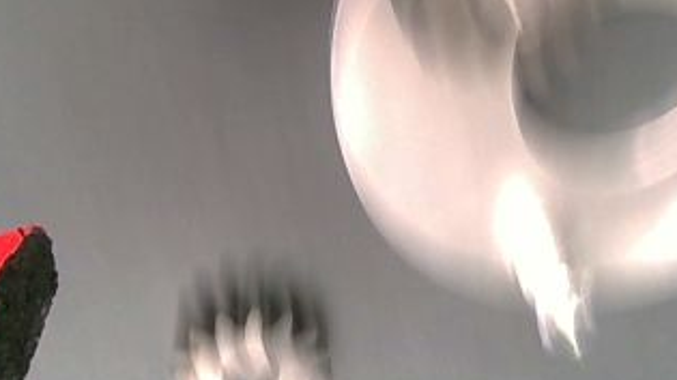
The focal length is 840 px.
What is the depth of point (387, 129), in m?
0.20
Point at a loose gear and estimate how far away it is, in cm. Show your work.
Pixel: (250, 361)
Opposite edges: (175, 371), (329, 371)
Span in the image = 329 − 175 = 154 px
True span ≈ 4.5 cm
Distance from the camera = focal length × true span ÷ span in the image = 840 × 4.5 ÷ 154 = 24.5 cm
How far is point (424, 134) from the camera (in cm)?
20.0
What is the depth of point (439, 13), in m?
0.19
